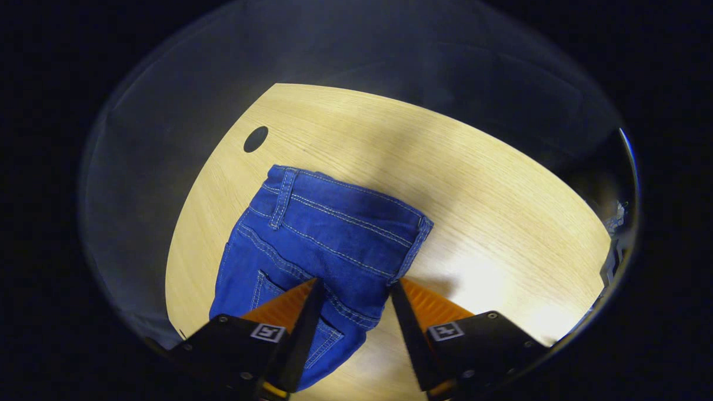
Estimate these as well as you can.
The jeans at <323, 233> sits 0.15 metres from the camera.
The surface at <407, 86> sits 0.41 metres from the camera.
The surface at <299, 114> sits 0.24 metres from the camera.
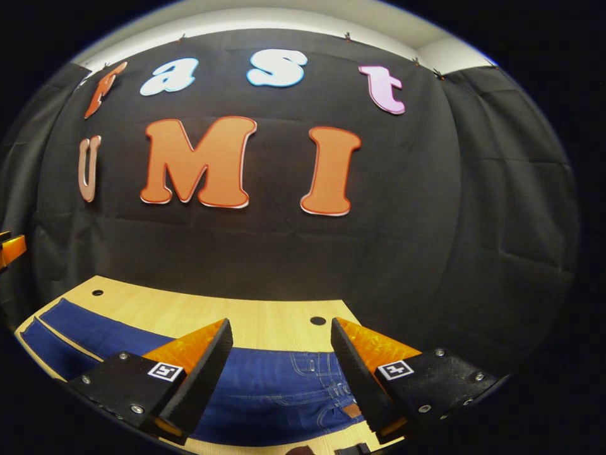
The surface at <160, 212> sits 0.52 metres from the camera.
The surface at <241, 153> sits 0.51 metres from the camera.
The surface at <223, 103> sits 0.46 metres from the camera.
